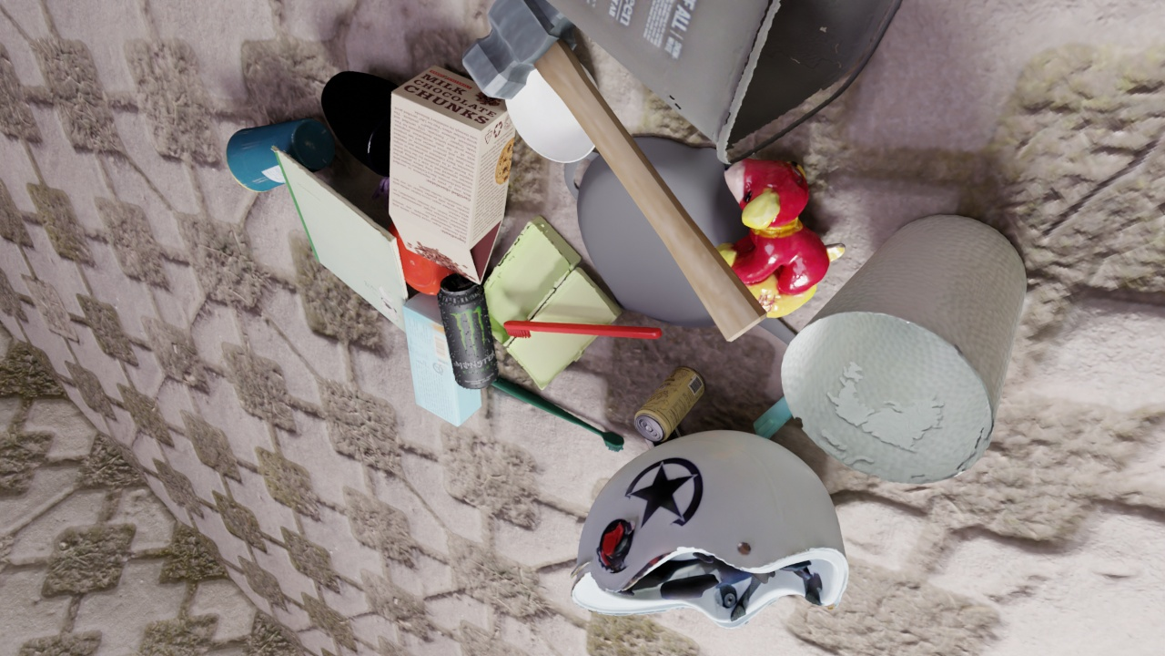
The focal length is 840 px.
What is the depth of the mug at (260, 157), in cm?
98.7
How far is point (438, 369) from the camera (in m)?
1.022
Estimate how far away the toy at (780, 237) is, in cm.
65.8
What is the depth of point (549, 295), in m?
0.894
